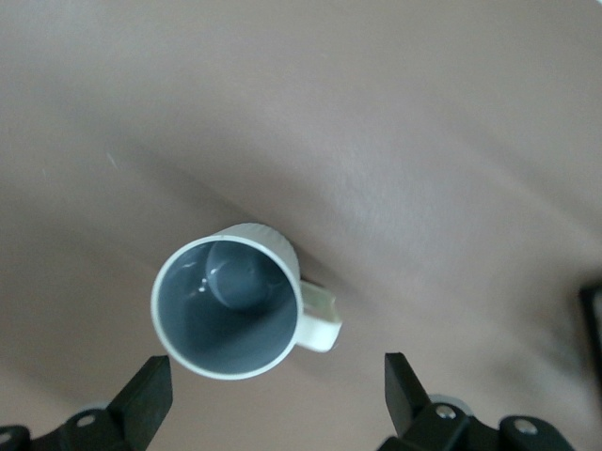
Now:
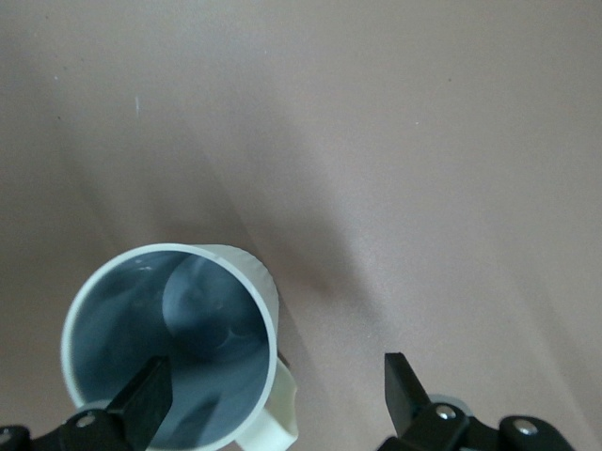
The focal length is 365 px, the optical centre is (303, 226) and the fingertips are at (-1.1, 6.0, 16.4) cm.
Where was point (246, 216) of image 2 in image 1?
[233, 196]
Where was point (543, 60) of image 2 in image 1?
out of view
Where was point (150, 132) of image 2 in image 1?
[133, 174]
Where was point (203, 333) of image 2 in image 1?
[249, 294]
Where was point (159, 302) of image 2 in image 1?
[207, 285]
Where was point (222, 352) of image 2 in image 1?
[272, 300]
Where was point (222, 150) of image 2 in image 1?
[191, 159]
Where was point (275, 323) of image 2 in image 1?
[294, 268]
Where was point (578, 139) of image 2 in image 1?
out of view
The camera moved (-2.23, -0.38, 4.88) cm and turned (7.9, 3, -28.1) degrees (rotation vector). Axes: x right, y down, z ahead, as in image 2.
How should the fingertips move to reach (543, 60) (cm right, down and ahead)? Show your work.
In image 1: out of view, so can't triangulate
Estimated depth: about 23.3 cm
Right of the camera: about 15.5 cm
Down from the camera: about -10.8 cm
Offset = (right, down, depth) - fingertips = (15.5, -10.8, 23.3) - (-1.1, 6.0, 16.4) = (16.6, -16.8, 6.9) cm
Between the fingers? no
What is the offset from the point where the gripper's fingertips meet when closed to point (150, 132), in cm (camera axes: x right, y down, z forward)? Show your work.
In image 1: (133, 174)
Lens distortion: small
Corrected for the turn = (133, 174) rotated by (-7.9, -3, 28.1) degrees = (147, 144)
Shift in y = 144 - 132 = 12 px
Pixels from centre = 144 - 226 = -82 px
Depth = (focal length * move down - pixels from centre * move ahead) / shift = (365 * (-0.38) - (-82) * 4.88) / 12 = (-138.7 - (-400.16)) / 12 = 261.46 / 12 = 21.8 cm
Right of the camera = (x - centre x) * depth / focal length = (150 - 303) * 21.8 / 365 = -9.1 cm
Down from the camera = (y - centre y) * depth / focal length = (132 - 226) * 21.8 / 365 = -5.6 cm
Offset = (right, down, depth) - fingertips = (-9.1, -5.6, 21.8) - (-1.1, 6.0, 16.4) = (-8.0, -11.6, 5.4) cm
Between the fingers? no
